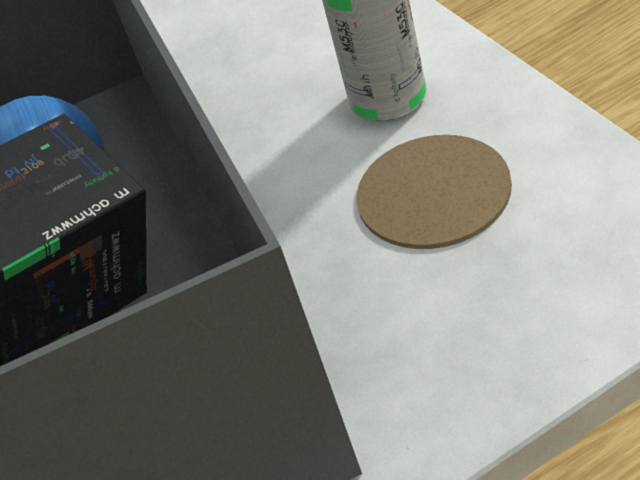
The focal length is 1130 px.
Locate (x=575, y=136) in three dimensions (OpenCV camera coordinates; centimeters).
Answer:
(15.8, -6.4, 70.1)

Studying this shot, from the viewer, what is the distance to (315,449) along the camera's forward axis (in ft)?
1.774

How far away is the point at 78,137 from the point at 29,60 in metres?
0.312

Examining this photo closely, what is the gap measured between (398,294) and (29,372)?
0.259 m

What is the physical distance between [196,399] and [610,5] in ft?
5.292

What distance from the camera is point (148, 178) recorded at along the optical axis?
2.489 feet

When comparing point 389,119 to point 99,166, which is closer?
point 99,166

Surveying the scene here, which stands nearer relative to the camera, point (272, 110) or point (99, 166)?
point (99, 166)

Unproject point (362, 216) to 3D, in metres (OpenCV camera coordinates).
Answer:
(0.026, -0.014, 0.688)

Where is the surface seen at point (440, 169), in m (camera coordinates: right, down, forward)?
(0.075, -0.044, 0.701)

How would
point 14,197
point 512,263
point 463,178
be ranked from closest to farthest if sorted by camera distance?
point 14,197, point 512,263, point 463,178

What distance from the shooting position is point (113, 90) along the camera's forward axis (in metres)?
0.837

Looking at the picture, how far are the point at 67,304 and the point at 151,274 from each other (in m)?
0.184

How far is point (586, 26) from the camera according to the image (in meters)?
1.904

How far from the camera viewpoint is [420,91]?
0.744 metres

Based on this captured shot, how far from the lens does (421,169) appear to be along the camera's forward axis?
0.705 meters

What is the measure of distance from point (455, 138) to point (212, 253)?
170 mm

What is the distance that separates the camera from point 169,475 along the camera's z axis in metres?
0.511

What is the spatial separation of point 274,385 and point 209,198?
247mm

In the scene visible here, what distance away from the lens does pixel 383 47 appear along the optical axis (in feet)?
2.307

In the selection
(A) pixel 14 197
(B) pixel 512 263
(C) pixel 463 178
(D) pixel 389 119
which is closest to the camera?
(A) pixel 14 197

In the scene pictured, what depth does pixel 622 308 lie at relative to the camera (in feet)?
1.978

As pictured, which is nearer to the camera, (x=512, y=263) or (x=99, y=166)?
(x=99, y=166)
